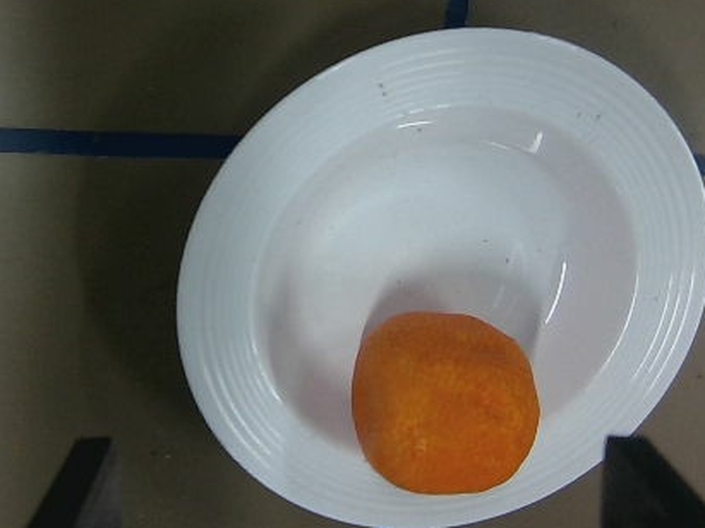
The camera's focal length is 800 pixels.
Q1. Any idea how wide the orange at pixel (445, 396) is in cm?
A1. About 7.2 centimetres

